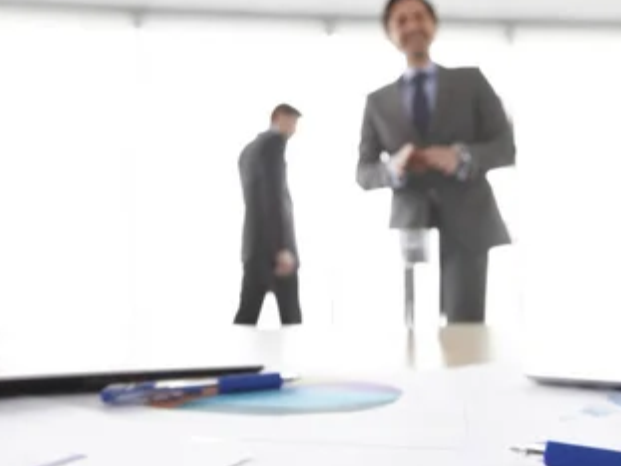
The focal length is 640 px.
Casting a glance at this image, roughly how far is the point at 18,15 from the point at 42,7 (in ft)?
0.56

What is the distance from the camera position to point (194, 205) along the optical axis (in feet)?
15.5

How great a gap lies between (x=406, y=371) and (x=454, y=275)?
0.71 m

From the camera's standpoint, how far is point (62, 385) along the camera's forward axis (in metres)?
0.66

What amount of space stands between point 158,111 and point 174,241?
3.10 feet

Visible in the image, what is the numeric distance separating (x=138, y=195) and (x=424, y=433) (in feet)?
14.6

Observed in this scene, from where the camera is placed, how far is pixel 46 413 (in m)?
0.56

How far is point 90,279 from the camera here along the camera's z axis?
176 inches

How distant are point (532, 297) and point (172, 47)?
3.29 m

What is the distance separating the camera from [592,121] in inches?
195

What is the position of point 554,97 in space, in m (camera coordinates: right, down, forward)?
(1.92, -1.07, 4.95)

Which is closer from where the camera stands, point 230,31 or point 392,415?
point 392,415

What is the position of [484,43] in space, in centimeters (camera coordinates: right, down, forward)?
(135, -147, 490)

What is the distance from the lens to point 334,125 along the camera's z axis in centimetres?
472

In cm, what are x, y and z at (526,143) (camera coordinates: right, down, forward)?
(168, -70, 491)

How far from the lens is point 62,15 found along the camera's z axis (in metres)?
4.55

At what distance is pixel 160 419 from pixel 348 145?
4.27m

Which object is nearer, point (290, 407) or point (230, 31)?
point (290, 407)

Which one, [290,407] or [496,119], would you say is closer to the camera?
[290,407]

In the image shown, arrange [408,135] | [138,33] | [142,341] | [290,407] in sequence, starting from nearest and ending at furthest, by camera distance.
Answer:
[290,407], [142,341], [408,135], [138,33]

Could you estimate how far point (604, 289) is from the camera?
16.3 feet

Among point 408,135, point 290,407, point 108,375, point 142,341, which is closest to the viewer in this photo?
point 290,407

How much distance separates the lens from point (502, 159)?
1.43 m
